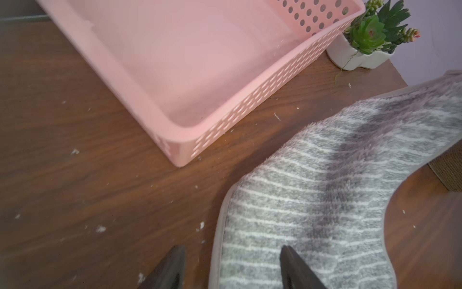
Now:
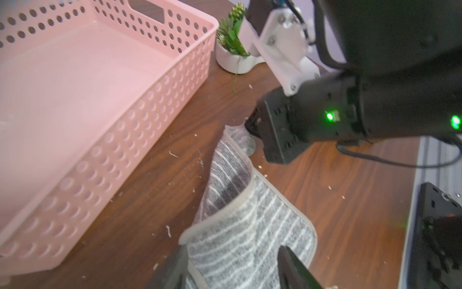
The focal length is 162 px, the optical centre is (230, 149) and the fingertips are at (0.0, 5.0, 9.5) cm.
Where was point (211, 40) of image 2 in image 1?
[347, 23]
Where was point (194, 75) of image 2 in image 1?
[313, 53]
